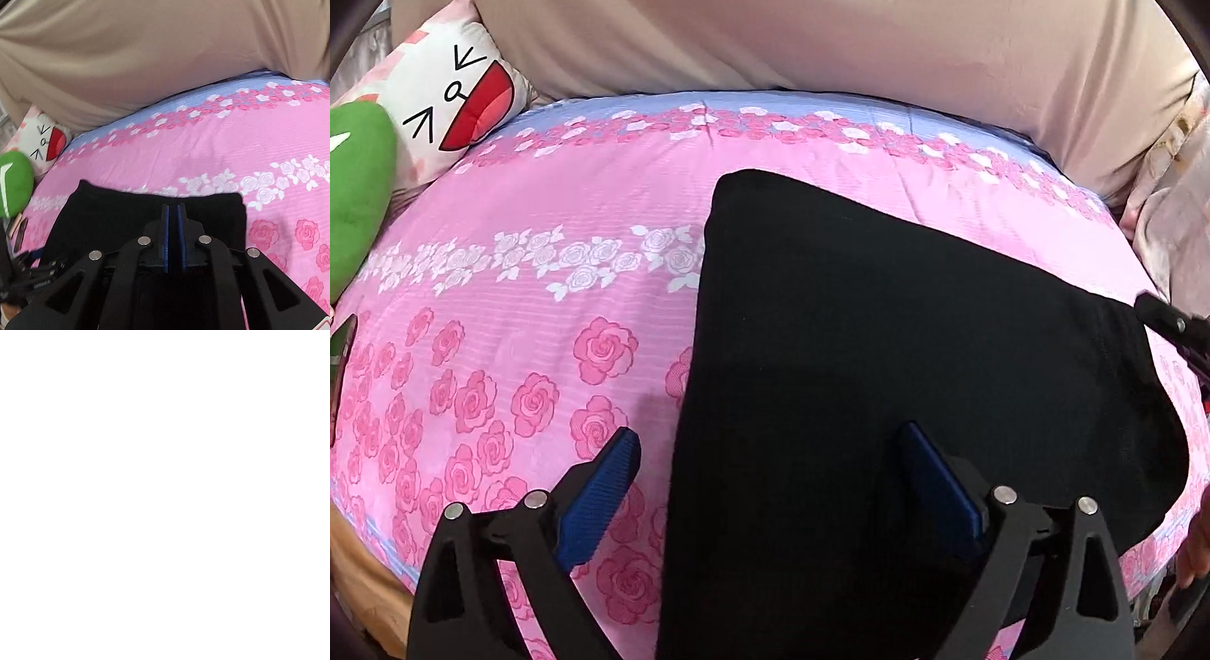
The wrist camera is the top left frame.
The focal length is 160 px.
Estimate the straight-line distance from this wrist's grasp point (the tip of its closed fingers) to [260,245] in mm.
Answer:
109

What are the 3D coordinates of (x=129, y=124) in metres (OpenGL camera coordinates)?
(-0.130, 0.153, -0.561)

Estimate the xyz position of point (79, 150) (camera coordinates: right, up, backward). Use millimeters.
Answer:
(-392, 68, -642)

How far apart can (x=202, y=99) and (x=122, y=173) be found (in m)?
0.320

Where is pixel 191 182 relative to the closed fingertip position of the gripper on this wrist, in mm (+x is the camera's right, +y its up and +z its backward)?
(36, 14, -117)

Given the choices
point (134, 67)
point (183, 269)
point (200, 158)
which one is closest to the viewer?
point (183, 269)

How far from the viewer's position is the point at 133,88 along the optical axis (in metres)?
0.474

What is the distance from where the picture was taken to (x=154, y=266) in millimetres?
62

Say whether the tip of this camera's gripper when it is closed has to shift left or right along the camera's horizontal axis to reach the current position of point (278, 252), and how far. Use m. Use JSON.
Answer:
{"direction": "right", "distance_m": 0.116}

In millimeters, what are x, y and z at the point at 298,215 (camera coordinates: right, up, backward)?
(158, -59, -128)

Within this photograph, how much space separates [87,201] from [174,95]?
0.462 metres

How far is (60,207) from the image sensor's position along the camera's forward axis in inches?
14.82

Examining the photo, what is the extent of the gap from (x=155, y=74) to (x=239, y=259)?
0.488 m

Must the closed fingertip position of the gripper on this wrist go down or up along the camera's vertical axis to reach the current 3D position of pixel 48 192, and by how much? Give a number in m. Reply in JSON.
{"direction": "down", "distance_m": 0.065}

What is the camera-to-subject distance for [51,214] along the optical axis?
377 mm

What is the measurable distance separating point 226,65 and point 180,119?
0.231m

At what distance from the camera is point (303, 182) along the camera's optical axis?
0.493 ft

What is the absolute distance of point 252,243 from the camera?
0.454ft

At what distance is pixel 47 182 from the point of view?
0.597 meters

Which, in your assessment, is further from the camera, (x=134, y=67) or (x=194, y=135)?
(x=134, y=67)

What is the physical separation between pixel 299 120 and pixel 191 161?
252mm

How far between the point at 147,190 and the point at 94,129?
60.4 centimetres

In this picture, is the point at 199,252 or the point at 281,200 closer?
the point at 199,252

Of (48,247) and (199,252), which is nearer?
(199,252)

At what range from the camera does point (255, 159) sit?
216 millimetres

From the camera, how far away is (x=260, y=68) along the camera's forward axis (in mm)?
368

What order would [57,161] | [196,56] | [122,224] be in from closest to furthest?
[122,224] → [196,56] → [57,161]
